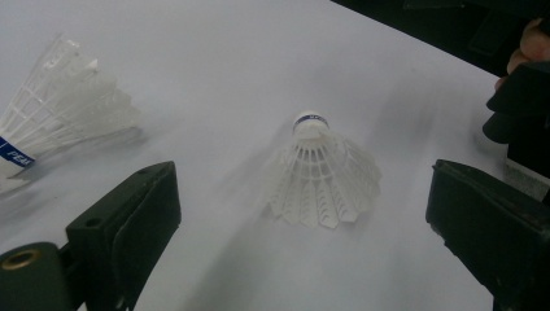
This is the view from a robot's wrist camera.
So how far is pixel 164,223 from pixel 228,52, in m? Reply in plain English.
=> ~0.223 m
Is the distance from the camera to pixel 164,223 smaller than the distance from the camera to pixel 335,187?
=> Yes.
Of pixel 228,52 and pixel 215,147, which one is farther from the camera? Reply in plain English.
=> I think pixel 228,52.
